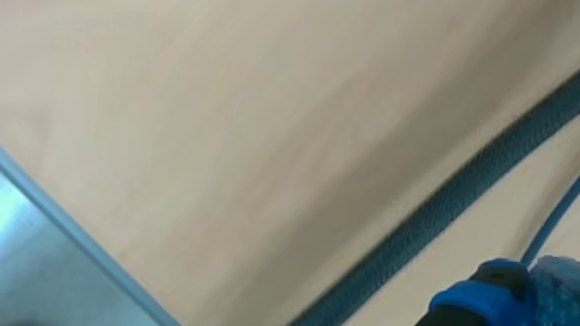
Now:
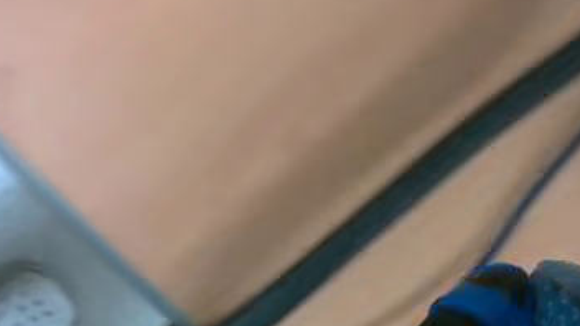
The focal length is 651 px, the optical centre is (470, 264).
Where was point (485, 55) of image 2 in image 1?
[500, 86]
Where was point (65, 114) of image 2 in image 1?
[94, 157]
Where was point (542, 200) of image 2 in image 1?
[561, 226]
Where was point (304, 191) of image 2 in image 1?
[327, 225]
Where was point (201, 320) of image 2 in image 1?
out of view
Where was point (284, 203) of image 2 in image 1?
[308, 237]
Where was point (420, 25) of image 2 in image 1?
[438, 59]
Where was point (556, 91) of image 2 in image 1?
[572, 116]
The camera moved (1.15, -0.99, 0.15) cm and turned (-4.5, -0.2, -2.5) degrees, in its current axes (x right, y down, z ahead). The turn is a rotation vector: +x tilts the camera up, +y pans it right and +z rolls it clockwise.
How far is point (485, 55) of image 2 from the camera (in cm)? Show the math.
Same point in image 1: (500, 86)
Lens distortion: small
Without the rotation = (500, 86) rotated by (4.5, 0.2, 2.5) degrees = (512, 31)
Disparity in x = 512 - 485 = 27 px
Pixels from centre = 512 - 470 = 42 px
Depth = (focal length × move right - pixels from centre × move ahead) / disparity = (651 × 1.15 - 42 × 0.15) / 27 = (748.65 - 6.3) / 27 = 742.35 / 27 = 27.5 cm
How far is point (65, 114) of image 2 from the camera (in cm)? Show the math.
Same point in image 1: (94, 157)
Lens distortion: too large to triangulate
Estimated depth ≈ 24.1 cm
